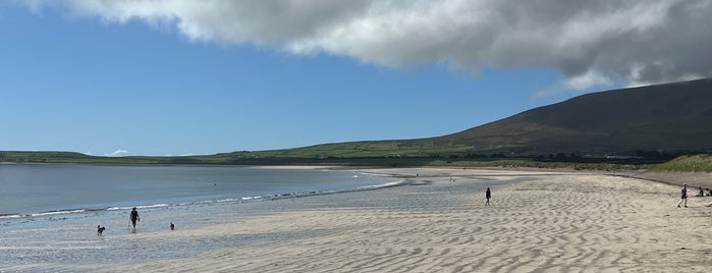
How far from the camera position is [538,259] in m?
13.8

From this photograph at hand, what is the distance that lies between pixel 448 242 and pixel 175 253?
9.36m

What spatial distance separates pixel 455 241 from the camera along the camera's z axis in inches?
711

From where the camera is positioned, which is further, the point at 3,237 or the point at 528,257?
the point at 3,237

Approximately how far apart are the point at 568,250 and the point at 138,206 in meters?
41.6

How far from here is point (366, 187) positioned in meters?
67.6

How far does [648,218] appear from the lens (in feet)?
79.6

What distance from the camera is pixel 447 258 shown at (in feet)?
47.2

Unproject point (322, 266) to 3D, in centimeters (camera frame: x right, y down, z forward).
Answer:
(-86, 334, 1411)

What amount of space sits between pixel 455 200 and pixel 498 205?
700 cm

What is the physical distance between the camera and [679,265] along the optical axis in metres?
12.8

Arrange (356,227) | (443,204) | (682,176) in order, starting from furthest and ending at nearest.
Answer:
1. (682,176)
2. (443,204)
3. (356,227)

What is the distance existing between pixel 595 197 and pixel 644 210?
11.8 m

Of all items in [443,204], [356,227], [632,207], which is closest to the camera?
[356,227]

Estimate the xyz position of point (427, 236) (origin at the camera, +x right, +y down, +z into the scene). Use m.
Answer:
(2.60, 3.65, 19.98)

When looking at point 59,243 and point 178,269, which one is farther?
point 59,243

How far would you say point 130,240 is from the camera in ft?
78.9

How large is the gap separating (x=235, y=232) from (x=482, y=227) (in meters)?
11.2

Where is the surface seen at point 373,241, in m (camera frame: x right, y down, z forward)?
(0.60, 3.66, 19.06)

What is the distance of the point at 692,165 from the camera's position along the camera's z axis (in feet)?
228

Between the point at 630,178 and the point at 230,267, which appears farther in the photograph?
the point at 630,178

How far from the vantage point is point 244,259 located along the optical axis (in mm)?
16250

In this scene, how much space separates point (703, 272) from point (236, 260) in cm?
1188
